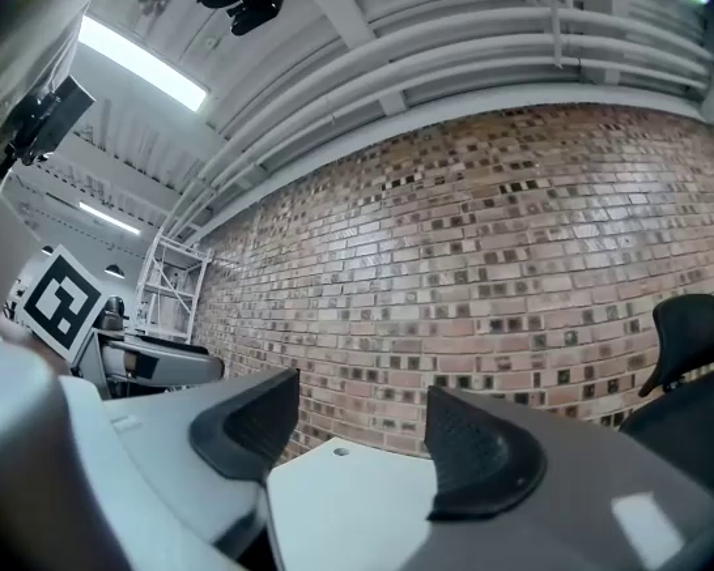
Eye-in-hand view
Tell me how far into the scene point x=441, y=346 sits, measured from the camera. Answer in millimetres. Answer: 623 mm
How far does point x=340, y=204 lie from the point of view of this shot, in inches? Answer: 41.6 in
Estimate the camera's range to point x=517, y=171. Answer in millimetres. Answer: 610 mm
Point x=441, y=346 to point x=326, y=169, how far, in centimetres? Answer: 128.8 cm
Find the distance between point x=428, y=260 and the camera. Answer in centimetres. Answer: 72.6 cm
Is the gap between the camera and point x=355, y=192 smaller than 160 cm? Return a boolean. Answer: true
